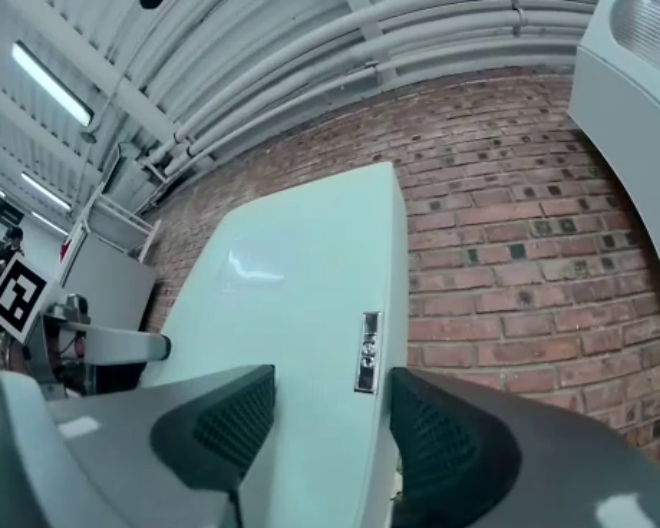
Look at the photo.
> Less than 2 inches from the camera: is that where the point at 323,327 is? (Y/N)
N
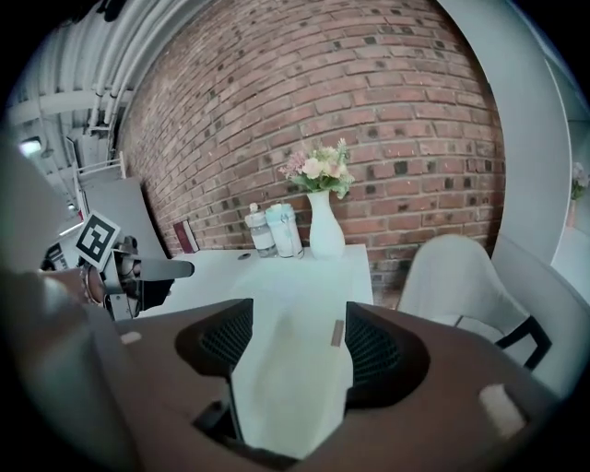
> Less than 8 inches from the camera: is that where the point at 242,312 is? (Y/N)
Y
